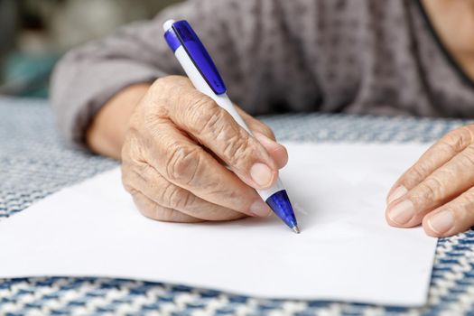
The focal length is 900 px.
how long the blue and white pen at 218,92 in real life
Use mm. around 133 millimeters
